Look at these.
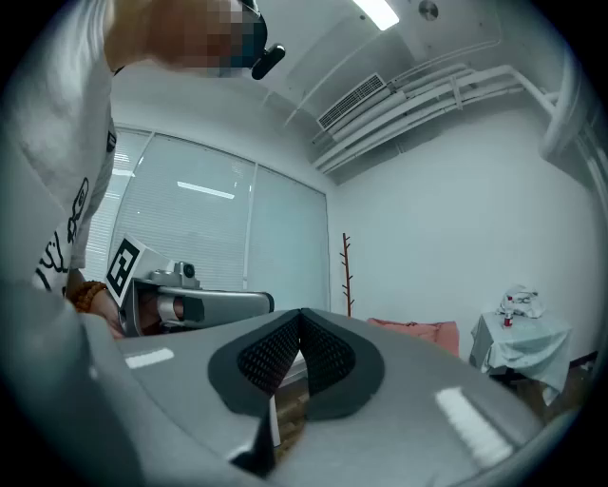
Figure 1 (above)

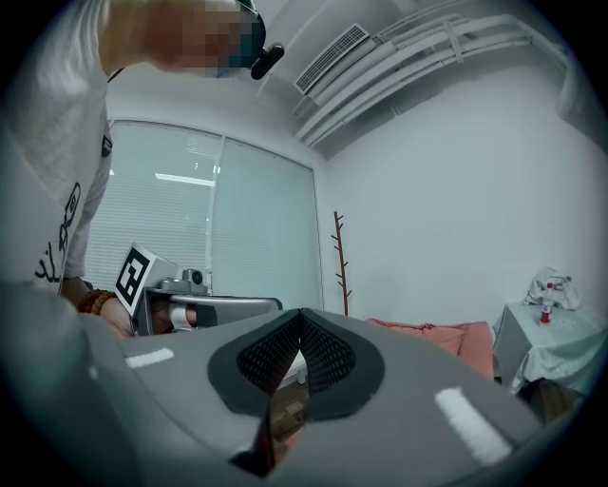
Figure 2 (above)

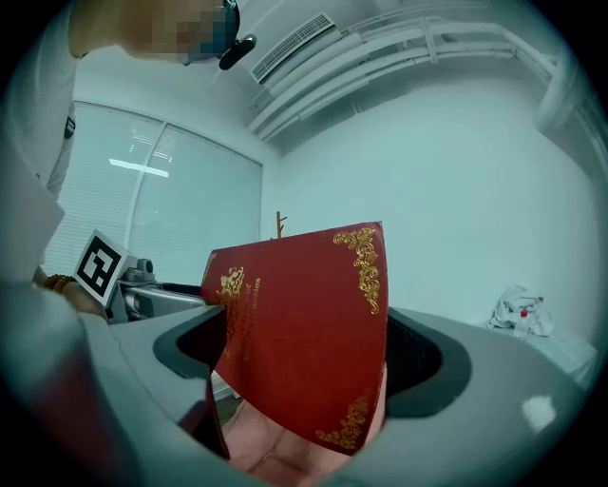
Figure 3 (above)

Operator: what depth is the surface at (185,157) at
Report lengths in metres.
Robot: 0.87 m.
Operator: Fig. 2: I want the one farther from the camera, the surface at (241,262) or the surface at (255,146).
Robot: The surface at (255,146).
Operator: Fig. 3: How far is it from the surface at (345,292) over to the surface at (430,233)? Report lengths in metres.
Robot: 1.02 m.
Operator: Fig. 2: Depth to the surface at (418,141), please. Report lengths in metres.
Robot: 0.95 m.
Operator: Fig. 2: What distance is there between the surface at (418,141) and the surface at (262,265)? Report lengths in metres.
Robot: 1.79 m.
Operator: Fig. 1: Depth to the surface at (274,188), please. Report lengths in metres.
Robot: 1.48 m.
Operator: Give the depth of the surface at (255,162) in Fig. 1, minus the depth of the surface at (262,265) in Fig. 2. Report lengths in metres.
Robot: 0.23 m.
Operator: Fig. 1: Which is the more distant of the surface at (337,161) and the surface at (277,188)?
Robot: The surface at (337,161).
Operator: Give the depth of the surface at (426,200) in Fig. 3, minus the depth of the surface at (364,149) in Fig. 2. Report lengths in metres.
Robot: -0.66 m.
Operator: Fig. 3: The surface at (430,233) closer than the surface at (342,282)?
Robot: No.
